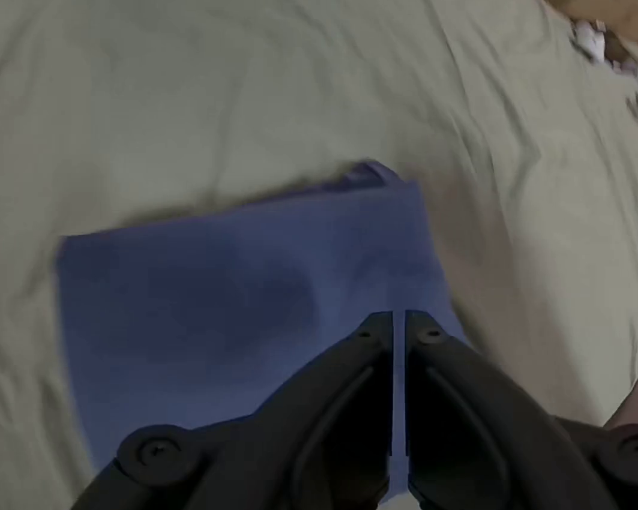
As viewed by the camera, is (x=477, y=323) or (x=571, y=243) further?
(x=571, y=243)

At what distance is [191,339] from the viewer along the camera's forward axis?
6.51 inches

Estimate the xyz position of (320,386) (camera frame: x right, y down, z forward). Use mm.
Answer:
(-1, 30, 76)

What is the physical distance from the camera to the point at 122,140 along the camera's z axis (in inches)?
8.39

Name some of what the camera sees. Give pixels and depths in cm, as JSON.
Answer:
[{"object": "shirt", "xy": [228, 285], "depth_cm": 17.3}]

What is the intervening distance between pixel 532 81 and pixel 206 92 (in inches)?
14.78

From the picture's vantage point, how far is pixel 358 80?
26.6cm

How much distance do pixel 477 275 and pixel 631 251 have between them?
0.225 meters

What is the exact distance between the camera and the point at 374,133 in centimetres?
25.1

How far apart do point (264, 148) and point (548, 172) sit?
27.0 centimetres

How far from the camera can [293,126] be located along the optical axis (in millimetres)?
240

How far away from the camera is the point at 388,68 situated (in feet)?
0.911

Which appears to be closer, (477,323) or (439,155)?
(477,323)

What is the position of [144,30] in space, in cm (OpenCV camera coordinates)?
(-17.3, -18.8, 24.5)

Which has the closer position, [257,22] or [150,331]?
[150,331]

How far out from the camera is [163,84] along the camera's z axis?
0.761ft

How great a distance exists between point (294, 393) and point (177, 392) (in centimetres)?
11.6

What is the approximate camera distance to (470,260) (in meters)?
0.232
